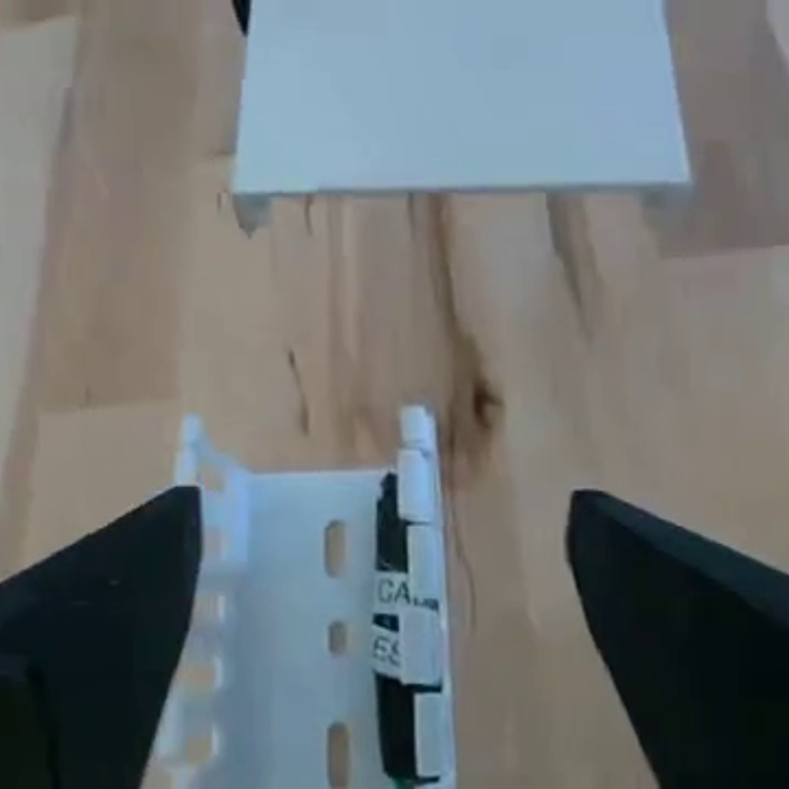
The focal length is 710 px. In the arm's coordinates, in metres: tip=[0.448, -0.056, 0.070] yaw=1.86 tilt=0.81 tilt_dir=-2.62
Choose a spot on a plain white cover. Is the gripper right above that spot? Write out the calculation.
Plain white cover: at (413, 95)
Going straight down, the gripper lands at: (430, 592)
Offset right in the picture ≈ 0.012 m (as if seen from straight overhead; perspective puts the point's pixel left of the landing spot)
Offset up in the picture ≈ 0.033 m
Picture right, in the arm's axes = (cos(yaw), sin(yaw)) = (cos(1.86), sin(1.86)) = (-0.285, 0.958)
Picture up, in the arm's axes = (-sin(yaw), cos(yaw)) = (-0.958, -0.285)
Move = offset right × picture right + offset up × picture up = 0.012 × (-0.285, 0.958) + 0.033 × (-0.958, -0.285) = (-0.035, 0.002) m
New position = tip + move = (0.448, -0.056) + (-0.035, 0.002) = (0.413, -0.054) m
Length of the move = √((-0.035)² + 0.002²) = 0.035 m
Lined up (within 0.02 m)? 0.035 ≥ 0.02, so no
